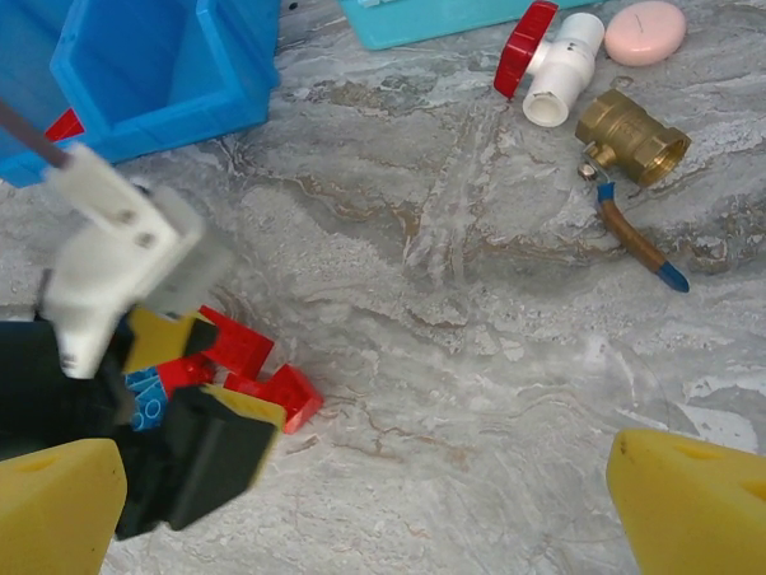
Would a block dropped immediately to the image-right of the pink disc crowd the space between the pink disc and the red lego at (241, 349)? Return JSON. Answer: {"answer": "no"}
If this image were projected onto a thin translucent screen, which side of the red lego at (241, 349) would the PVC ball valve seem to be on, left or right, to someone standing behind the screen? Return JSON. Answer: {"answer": "left"}
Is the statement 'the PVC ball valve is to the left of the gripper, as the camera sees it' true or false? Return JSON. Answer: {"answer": "false"}
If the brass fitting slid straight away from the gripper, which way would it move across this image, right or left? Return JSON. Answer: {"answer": "right"}
